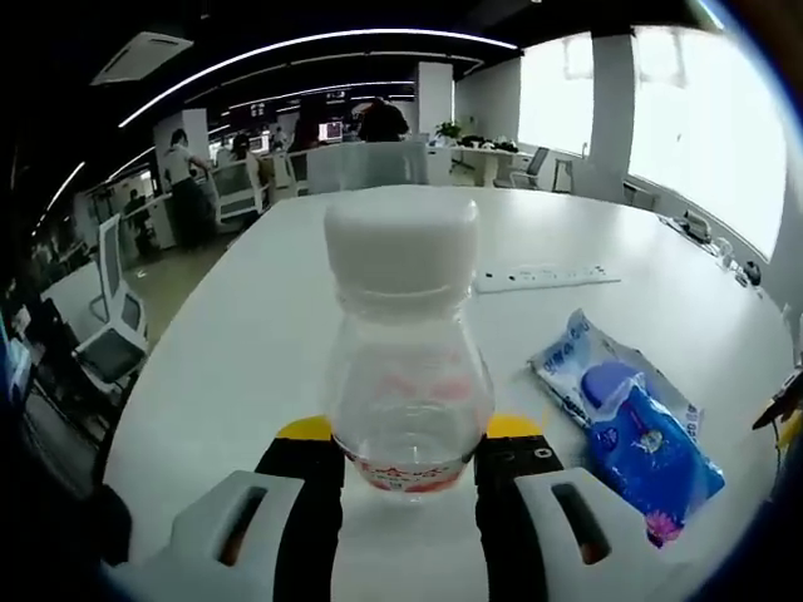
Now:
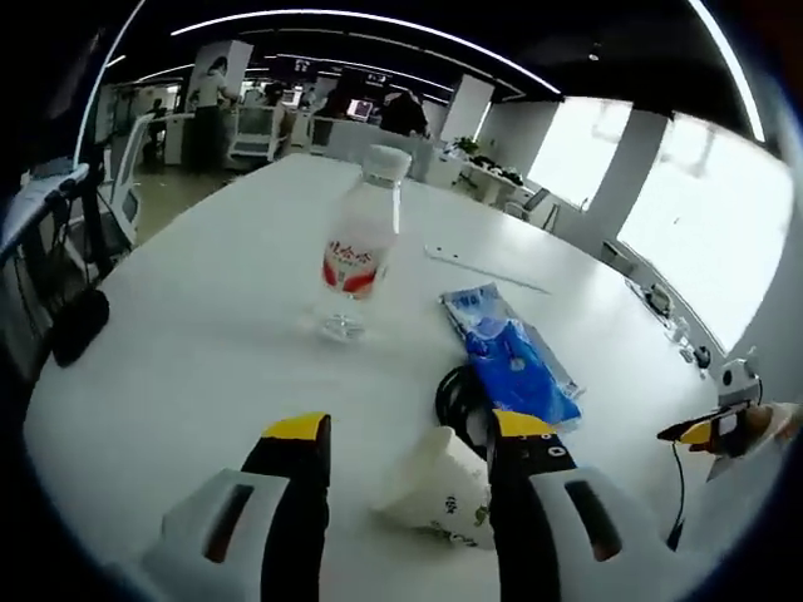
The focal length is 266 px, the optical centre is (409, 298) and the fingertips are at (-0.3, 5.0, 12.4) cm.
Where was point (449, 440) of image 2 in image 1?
out of view
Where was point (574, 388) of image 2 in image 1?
[693, 413]
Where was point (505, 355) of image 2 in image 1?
[635, 432]
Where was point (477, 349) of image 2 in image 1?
[604, 442]
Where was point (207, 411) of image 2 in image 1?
out of view
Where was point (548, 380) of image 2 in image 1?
[690, 448]
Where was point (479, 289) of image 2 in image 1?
[569, 329]
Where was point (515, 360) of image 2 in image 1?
[648, 436]
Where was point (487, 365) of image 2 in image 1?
[620, 460]
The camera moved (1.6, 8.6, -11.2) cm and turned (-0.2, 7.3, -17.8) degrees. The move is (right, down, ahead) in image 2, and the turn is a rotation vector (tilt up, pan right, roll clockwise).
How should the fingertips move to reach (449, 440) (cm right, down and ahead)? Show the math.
Same point in image 1: out of view, so can't triangulate
Depth ≈ 12.6 cm
Right of the camera ≈ 2.1 cm
Down from the camera ≈ 7.6 cm
From the fingertips = (right, down, depth) - fingertips = (2.1, 7.6, 12.6) - (-0.3, 5.0, 12.4) = (2.4, 2.6, 0.2) cm
Between the fingers? no
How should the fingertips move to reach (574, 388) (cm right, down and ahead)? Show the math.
Same point in image 1: (693, 413)
Lens distortion: too large to triangulate
Depth ≈ 27.0 cm
Right of the camera ≈ 20.5 cm
Down from the camera ≈ 11.2 cm
From the fingertips = (right, down, depth) - fingertips = (20.5, 11.2, 27.0) - (-0.3, 5.0, 12.4) = (20.8, 6.2, 14.6) cm
Between the fingers? no
